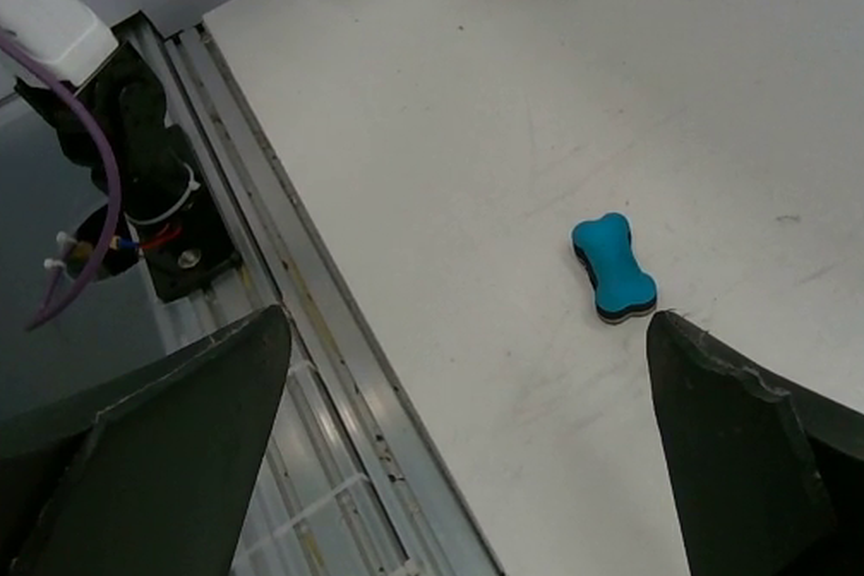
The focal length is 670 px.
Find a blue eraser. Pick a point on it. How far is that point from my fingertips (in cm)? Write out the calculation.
Where the fingertips would meet: at (467, 323), depth ≈ 14.9 cm
Blue eraser: at (623, 285), depth ≈ 42.8 cm
Ahead = object depth - fingertip depth = 42.8 - 14.9 = 27.9 cm
Right of the fingertips ≈ 8.7 cm
Down from the fingertips ≈ 0.7 cm
Distance = √(ahead² + right² + down²) = √(27.9² + 8.7² + 0.7²) = 29.2 cm
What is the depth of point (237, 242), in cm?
55.3
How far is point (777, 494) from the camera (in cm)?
8.2
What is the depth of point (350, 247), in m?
0.520
